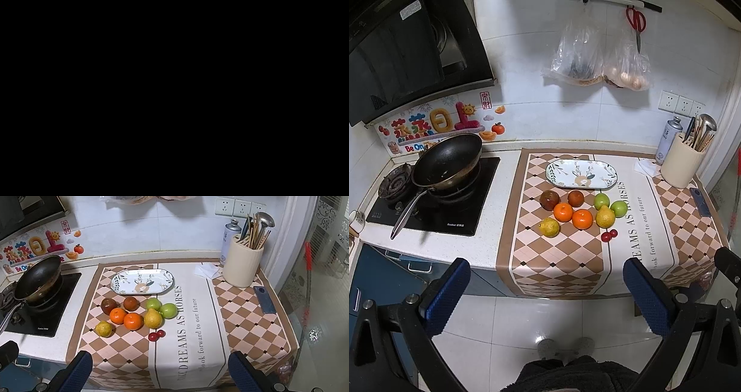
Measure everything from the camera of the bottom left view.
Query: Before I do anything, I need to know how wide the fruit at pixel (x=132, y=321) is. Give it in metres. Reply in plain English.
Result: To grasp the fruit at pixel (x=132, y=321), the gripper must open about 0.071 m.
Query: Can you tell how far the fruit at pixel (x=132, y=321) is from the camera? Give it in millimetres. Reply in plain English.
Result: Relative to the camera, the fruit at pixel (x=132, y=321) sits at a depth of 551 mm.
